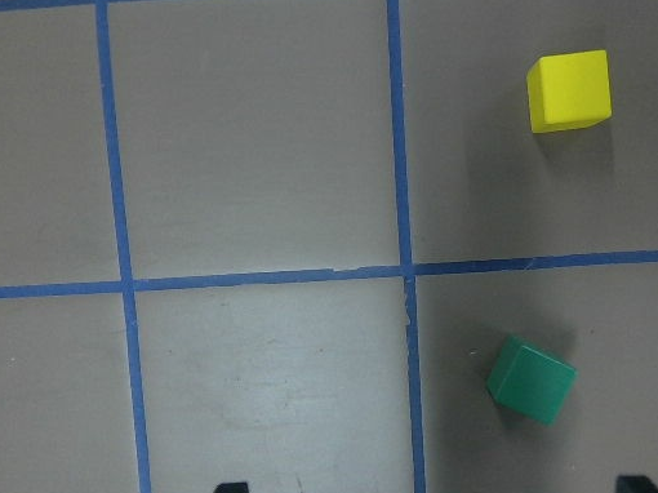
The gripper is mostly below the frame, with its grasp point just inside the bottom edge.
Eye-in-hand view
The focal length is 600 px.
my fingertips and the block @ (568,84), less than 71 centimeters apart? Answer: Yes
